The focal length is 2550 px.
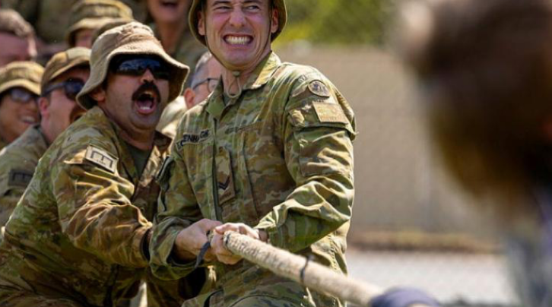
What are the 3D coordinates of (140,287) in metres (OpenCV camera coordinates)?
(-0.79, 0.78, 14.80)

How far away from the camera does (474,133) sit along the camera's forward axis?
464 cm

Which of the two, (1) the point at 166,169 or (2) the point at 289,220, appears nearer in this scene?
(2) the point at 289,220

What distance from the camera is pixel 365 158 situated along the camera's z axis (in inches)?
1497

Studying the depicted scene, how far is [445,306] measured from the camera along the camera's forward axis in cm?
2453

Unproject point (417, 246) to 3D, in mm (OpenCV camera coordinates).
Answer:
(2068, 1359, 37244)

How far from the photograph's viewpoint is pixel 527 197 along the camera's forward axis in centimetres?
481

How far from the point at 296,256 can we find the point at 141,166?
3.95 meters

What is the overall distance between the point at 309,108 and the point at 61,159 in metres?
1.96

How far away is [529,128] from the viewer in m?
4.62

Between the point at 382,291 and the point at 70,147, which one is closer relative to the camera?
the point at 382,291

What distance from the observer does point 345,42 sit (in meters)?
43.5

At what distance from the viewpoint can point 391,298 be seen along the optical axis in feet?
19.7

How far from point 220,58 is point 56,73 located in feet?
12.2

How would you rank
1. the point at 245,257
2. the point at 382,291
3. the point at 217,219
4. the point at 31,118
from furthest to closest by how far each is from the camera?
the point at 31,118
the point at 217,219
the point at 245,257
the point at 382,291

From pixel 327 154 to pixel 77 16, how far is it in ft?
32.1

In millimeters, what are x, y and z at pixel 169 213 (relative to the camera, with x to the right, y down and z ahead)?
(-450, 255, 10758)

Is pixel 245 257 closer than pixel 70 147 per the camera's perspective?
Yes

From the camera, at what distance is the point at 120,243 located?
10860 mm

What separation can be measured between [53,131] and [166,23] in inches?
160

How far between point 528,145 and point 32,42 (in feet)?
53.7

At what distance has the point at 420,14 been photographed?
15.4 ft

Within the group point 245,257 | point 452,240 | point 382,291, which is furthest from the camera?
point 452,240
